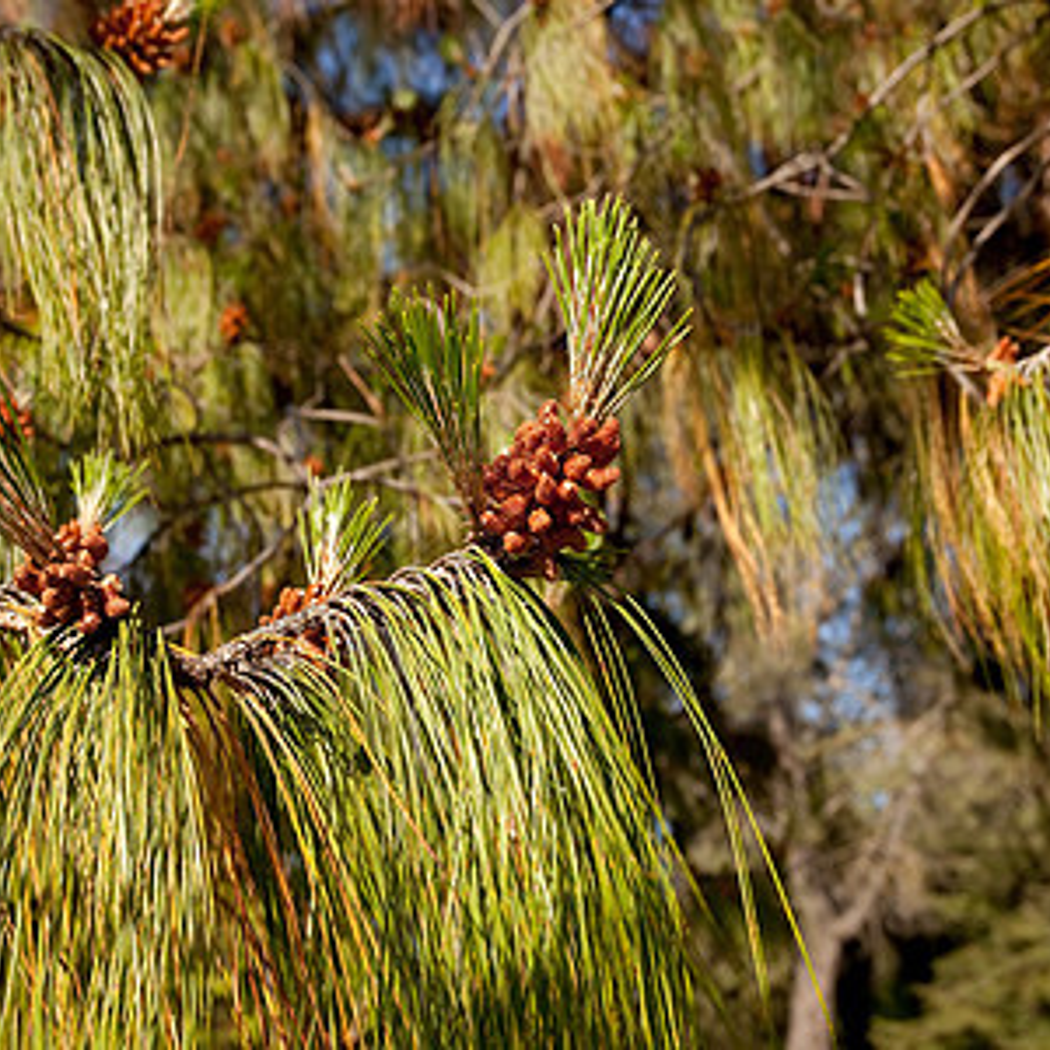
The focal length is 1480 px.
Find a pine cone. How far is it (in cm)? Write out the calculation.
Position in the image: (547, 491)
Edge pixels: (509, 558), (589, 421)
Apparent size = √((589 − 509)² + (558 − 421)²) = 159 px
Physical size ≈ 5.2 cm
Distance from the camera = focal length × physical size / apparent size = 1480 × 5.2 / 159 = 48.4 cm
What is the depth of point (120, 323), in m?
0.662
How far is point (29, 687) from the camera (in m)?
0.471
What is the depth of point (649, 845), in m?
0.462
